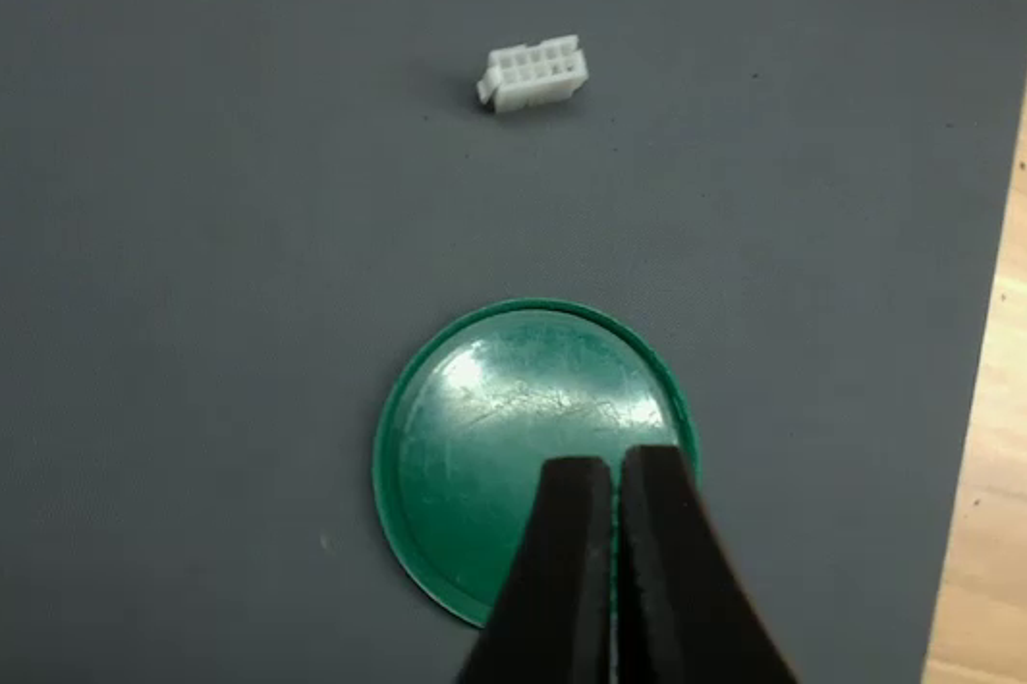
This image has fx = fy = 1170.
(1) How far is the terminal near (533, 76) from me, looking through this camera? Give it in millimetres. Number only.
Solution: 312
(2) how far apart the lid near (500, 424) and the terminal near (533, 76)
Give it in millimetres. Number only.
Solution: 93
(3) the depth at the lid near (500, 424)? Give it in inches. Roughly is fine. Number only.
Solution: 12
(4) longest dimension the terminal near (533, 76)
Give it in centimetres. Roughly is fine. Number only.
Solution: 3
